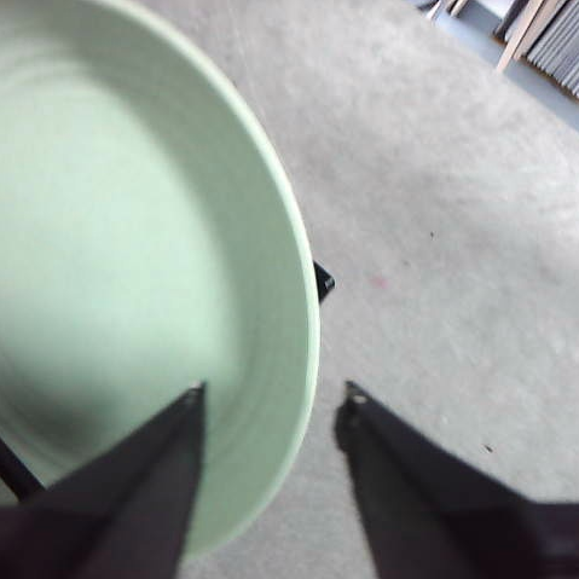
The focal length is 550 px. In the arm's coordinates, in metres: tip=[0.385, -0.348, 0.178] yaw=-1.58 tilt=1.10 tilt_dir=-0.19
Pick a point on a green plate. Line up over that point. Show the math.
Green plate: at (86, 265)
Where the gripper would land: (217, 486)
Gap right in the picture ≈ -0.057 m
Gap up in the picture ≈ 0.078 m
Picture right, in the arm's axes = (cos(yaw), sin(yaw)) = (cos(-1.58), sin(-1.58)) = (-0.009, -1.000)
Picture up, in the arm's axes = (-sin(yaw), cos(yaw)) = (1.000, -0.009)
Move = gap right × picture right + gap up × picture up = -0.057 × (-0.009, -1.000) + 0.078 × (1.000, -0.009) = (0.079, 0.056) m
Target = tip + move = (0.385, -0.348) + (0.079, 0.056) = (0.464, -0.292) m
Length of the move = √(0.079² + 0.056²) = 0.097 m
Lined up already (within 0.02 m)? 0.097 ≥ 0.02, so no
